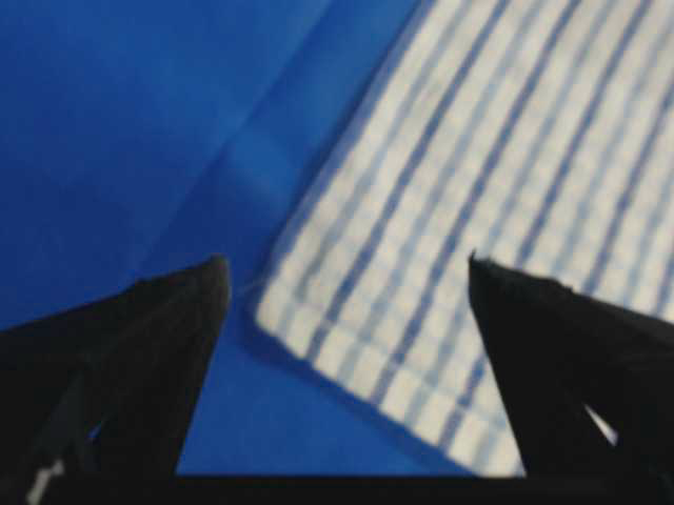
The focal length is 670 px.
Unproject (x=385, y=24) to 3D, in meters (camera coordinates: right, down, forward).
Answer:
(0.026, -0.094, 0.282)

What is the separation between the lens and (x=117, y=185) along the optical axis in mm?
251

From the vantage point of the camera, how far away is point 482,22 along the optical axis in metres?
0.29

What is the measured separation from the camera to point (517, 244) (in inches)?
10.27

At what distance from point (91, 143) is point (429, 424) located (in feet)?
0.54

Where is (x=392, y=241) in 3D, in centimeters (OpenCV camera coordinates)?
(2.6, -0.3, 25.7)

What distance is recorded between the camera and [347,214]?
258 millimetres

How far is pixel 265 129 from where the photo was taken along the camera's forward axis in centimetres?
26.3

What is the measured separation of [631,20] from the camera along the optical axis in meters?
0.29

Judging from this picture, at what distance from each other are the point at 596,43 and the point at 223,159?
6.66 inches

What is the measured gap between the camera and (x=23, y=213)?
0.25 metres

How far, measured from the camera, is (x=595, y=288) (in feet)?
0.85

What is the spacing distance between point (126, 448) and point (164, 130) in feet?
0.54

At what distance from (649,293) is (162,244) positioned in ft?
0.61

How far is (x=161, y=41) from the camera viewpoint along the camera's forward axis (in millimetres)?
269

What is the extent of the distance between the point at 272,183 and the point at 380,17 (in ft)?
0.29

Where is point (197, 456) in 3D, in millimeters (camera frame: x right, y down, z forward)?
(-44, 72, 231)

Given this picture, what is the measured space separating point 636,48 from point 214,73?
181 mm
